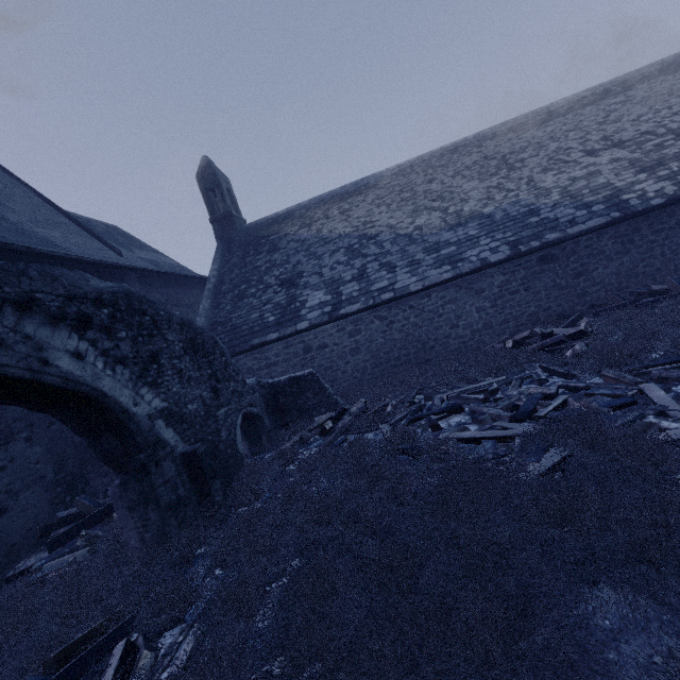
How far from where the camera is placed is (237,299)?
14094mm

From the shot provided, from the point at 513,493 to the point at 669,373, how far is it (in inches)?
155

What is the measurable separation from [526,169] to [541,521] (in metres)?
14.5

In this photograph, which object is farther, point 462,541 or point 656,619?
point 462,541

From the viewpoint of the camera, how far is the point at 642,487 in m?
3.13

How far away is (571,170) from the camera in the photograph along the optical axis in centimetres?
1248

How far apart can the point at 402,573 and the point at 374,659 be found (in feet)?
2.77

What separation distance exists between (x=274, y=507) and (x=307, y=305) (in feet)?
26.5

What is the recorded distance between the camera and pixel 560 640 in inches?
91.3

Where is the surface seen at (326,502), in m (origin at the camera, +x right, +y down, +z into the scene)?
(-0.19, 2.27, 4.77)

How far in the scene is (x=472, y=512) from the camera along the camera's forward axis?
3.58 meters

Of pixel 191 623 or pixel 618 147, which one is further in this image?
pixel 618 147

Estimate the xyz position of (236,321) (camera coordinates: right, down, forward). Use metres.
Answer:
(-4.01, -0.72, 13.17)

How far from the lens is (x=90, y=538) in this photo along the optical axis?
6809 mm

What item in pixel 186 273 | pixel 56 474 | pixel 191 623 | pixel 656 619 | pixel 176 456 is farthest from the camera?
pixel 186 273

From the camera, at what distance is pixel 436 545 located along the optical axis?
3.54 meters

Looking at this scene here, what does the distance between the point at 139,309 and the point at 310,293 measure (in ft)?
24.0

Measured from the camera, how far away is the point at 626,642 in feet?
7.61

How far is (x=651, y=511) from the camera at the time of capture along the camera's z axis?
9.25 ft

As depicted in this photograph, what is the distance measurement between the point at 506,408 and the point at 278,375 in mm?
7849

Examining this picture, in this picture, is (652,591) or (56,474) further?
(56,474)

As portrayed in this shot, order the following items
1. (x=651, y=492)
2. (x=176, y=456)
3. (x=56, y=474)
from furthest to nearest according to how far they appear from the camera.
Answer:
1. (x=56, y=474)
2. (x=176, y=456)
3. (x=651, y=492)

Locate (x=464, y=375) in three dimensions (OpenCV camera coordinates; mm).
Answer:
(3313, 945, 9023)
